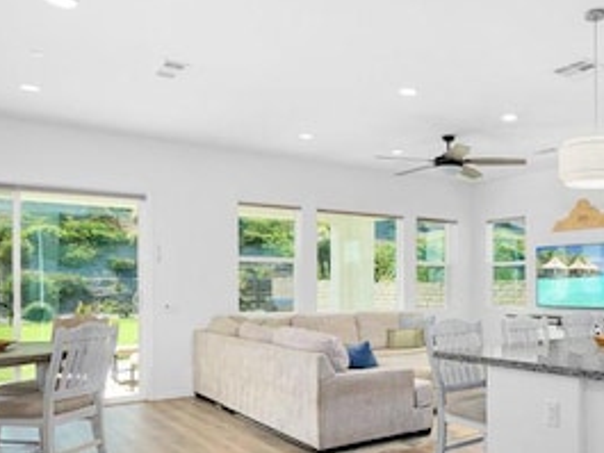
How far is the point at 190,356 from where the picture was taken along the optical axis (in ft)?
22.8

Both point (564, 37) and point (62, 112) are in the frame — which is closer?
point (564, 37)

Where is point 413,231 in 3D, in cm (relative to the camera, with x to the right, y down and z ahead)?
(158, 7, 839)

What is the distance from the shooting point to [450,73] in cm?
444

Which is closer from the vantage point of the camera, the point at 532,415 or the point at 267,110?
the point at 532,415

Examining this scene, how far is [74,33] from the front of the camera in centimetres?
425

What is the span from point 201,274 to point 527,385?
16.5 ft

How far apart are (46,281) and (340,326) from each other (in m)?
2.90

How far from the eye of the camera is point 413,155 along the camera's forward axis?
7260 millimetres

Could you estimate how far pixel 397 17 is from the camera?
11.8ft

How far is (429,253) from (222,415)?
4.07m

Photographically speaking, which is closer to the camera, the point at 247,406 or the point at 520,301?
the point at 247,406

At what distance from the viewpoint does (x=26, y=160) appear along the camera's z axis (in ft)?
21.2

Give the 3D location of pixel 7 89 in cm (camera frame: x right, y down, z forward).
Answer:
(-216, -101, 556)

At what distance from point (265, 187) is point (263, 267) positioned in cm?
93

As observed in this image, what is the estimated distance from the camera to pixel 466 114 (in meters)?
5.45

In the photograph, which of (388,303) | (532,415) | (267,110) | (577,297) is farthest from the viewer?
(388,303)

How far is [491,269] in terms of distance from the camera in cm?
849

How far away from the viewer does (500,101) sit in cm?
501

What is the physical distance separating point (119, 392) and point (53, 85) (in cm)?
309

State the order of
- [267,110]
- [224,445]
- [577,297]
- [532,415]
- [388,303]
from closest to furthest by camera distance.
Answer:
[532,415], [224,445], [267,110], [577,297], [388,303]

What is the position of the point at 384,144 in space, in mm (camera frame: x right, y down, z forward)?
(934, -869, 6742)

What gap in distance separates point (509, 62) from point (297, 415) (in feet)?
9.51
